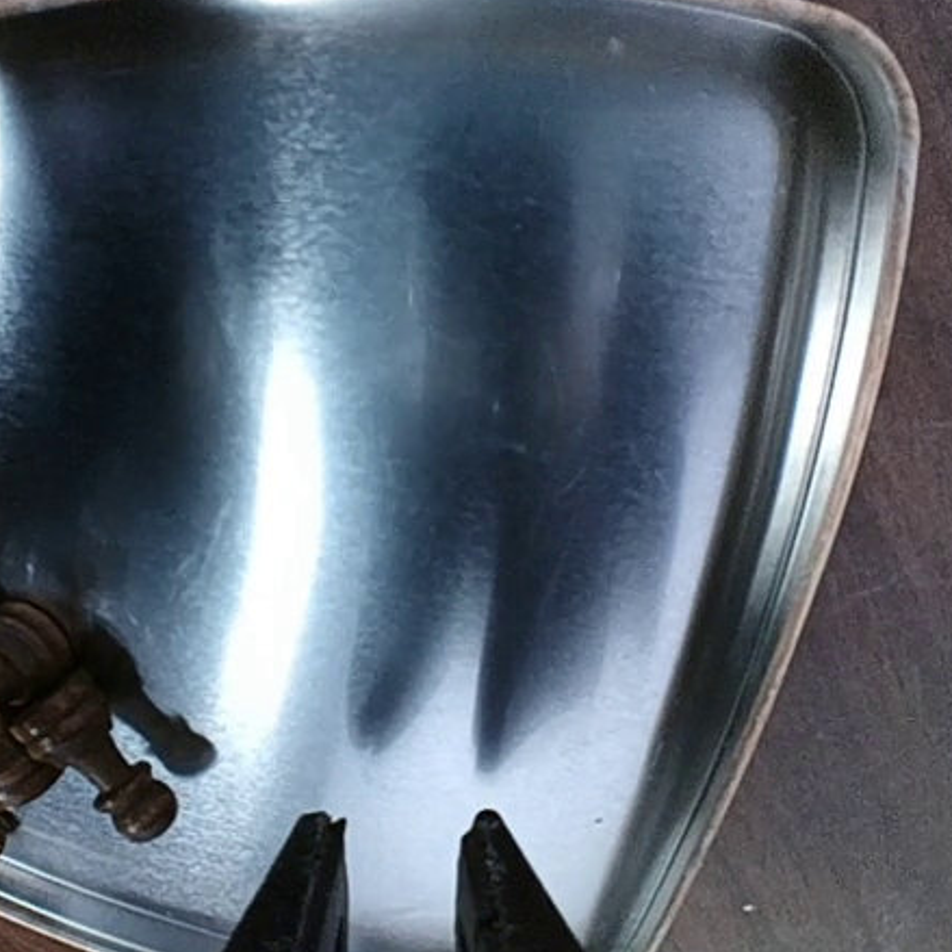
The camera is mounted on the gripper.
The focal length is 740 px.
### remaining gripper advance to the metal tray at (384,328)?
around 1.7 centimetres

### What left-right shift would put the TCP in line with the metal tray?
left 0.2 centimetres

### by how far is the metal tray above or below the gripper axis in the wrist cam image
up 6.7 centimetres

